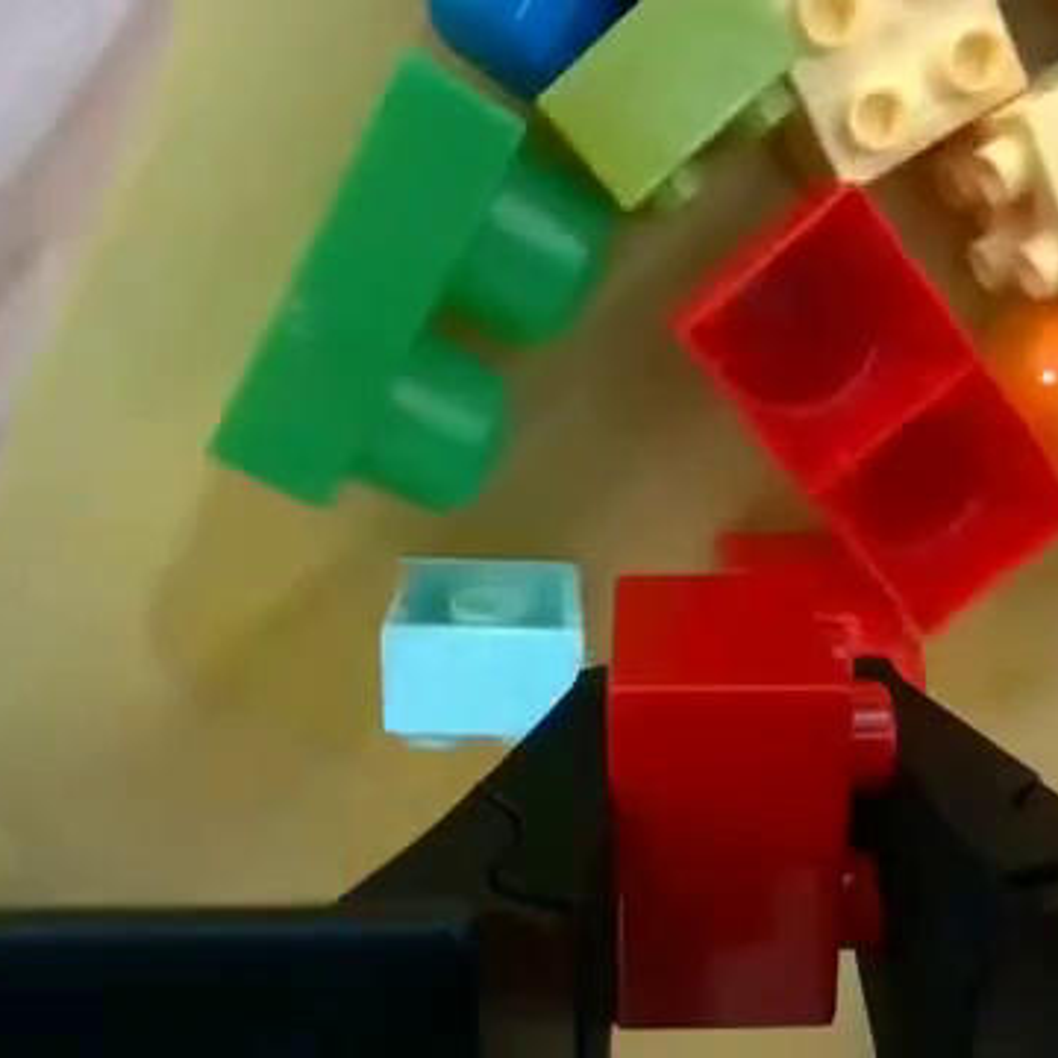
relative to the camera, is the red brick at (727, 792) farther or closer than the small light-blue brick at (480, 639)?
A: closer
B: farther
A
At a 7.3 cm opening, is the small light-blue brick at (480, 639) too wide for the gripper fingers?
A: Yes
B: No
B
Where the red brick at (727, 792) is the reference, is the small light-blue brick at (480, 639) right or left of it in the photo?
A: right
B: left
B
